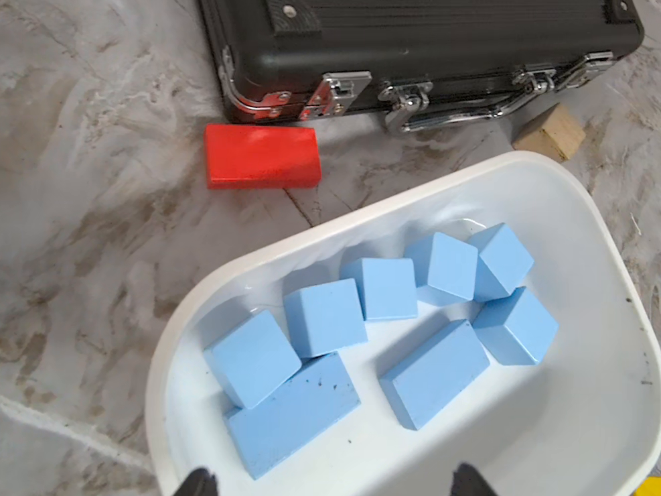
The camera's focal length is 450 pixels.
Estimate from the photo: is the cube near (515, 327) more than 11 centimeters from the gripper's fingertips in a straight line? (yes/no)
yes

right or left: where does the cube near (515, 327) have to go to get to the red block near (256, 157)?
left

To get to the red block near (256, 157), does the cube near (515, 327) need to travel up or down in the frame?
up

